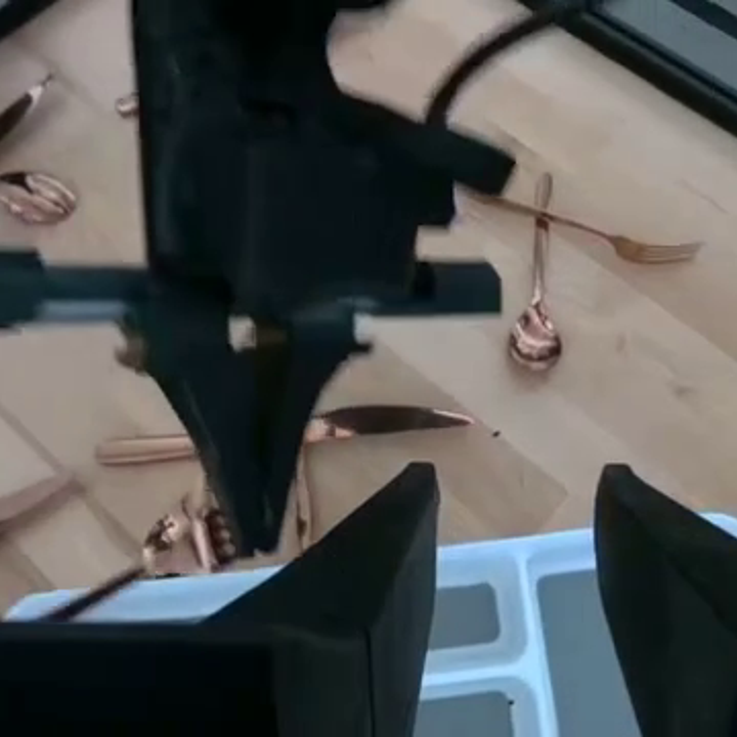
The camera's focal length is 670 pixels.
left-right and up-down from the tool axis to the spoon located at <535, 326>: right by 1.7 in, then down by 2.7 in
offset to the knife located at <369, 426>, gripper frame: left by 2.5 in, then down by 4.8 in, then forward by 11.0 in
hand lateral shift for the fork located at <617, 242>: right by 4.1 in
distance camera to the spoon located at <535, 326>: 17.1 in
